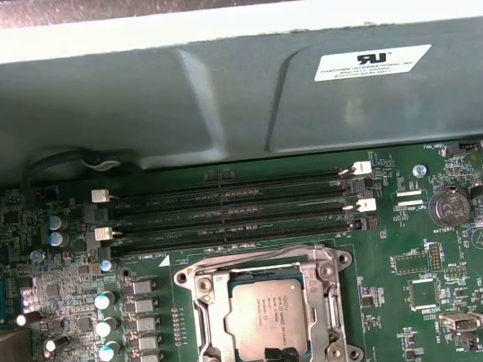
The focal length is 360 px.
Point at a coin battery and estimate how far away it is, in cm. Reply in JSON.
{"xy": [447, 207], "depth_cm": 20.5}
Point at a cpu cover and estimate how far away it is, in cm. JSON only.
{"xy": [328, 314], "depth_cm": 20.1}
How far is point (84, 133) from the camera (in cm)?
14.8
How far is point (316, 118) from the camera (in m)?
0.150
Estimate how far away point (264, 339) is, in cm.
19.7
